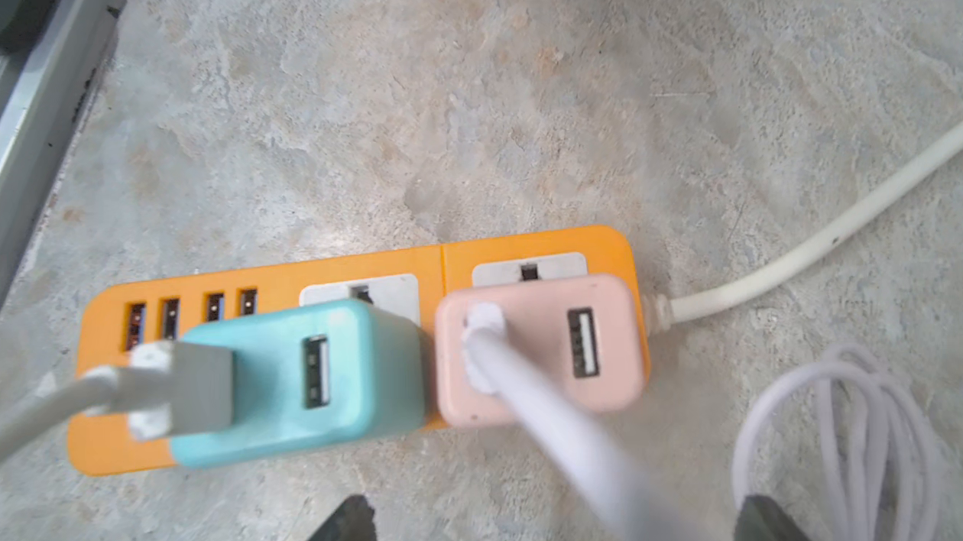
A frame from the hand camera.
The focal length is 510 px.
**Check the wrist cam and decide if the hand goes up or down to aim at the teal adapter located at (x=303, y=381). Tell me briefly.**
The gripper should go up.

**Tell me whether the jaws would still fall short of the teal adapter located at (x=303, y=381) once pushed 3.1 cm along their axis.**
no

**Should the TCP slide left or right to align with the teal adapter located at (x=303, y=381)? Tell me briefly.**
Easy: left.

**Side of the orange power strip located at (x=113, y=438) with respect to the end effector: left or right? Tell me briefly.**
Easy: left.

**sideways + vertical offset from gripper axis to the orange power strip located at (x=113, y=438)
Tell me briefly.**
You'd move 12.0 cm left and 2.2 cm down.

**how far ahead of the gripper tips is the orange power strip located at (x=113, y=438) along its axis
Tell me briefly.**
Around 3.7 cm forward.

